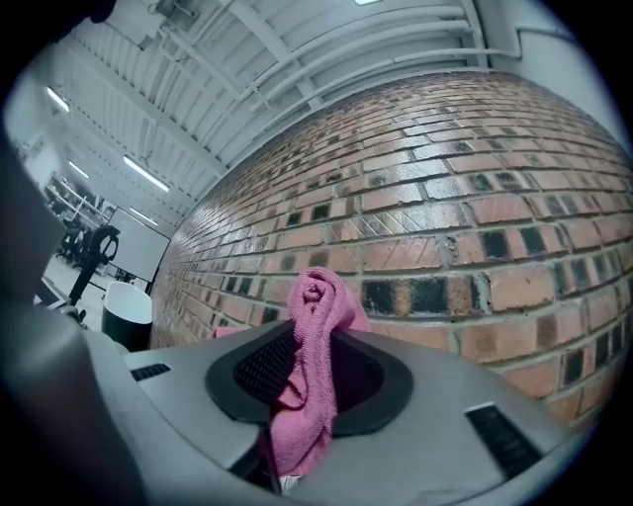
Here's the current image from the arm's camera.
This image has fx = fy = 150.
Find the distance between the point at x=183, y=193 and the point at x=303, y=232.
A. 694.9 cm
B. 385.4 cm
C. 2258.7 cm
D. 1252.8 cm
B

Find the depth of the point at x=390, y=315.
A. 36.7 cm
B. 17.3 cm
B

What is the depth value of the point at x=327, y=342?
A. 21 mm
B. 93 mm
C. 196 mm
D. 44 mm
B

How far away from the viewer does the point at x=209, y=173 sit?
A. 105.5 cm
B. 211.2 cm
B

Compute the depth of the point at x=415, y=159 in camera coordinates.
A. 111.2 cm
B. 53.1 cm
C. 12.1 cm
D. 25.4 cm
D

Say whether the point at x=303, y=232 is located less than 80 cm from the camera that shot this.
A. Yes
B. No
A

